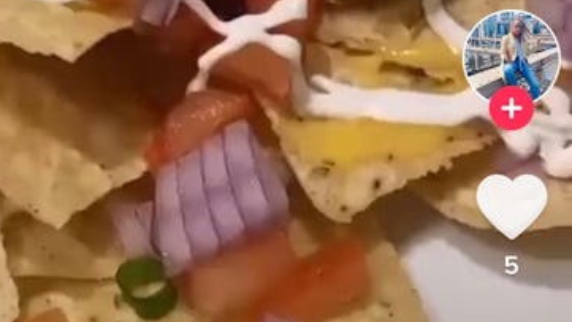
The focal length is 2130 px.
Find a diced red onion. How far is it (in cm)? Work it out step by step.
Pixel: (216, 197)
Opposite edges: (159, 251), (265, 153)
Size in pixels = sqrt((265 - 159)^2 + (251 - 153)^2) = 144 px
Actual size: about 2.3 cm
Depth = focal length * actual size / size in pixels = 2130 * 2.3 / 144 = 34.0 cm
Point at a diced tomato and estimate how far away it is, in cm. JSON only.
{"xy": [262, 57], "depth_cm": 33.5}
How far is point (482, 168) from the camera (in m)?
0.328
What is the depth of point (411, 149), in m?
0.330
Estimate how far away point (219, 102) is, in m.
0.337
